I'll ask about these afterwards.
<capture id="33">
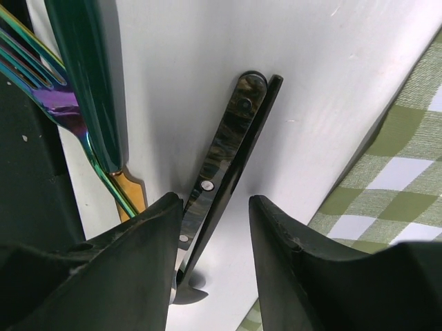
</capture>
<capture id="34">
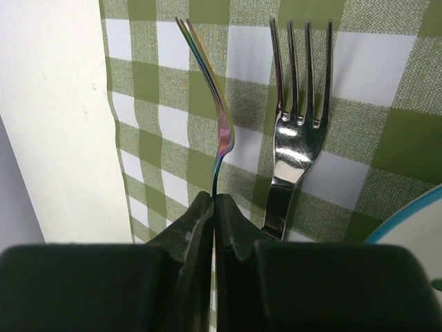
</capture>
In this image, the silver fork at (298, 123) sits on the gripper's right.
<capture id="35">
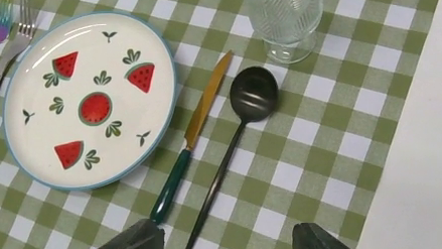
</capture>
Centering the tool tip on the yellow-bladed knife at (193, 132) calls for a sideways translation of 3.8 cm to the left.
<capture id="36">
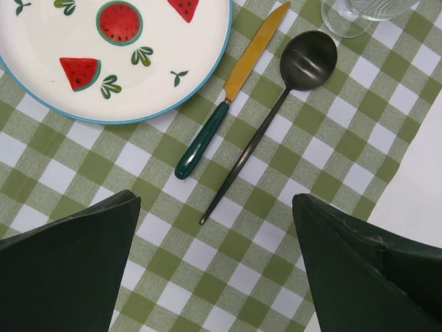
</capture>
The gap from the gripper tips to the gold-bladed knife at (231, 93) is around 13.6 cm.
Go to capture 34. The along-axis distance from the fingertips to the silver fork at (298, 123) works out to 0.9 cm.
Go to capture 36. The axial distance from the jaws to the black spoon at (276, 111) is 12.1 cm.
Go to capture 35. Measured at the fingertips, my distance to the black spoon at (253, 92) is 25.2 cm.
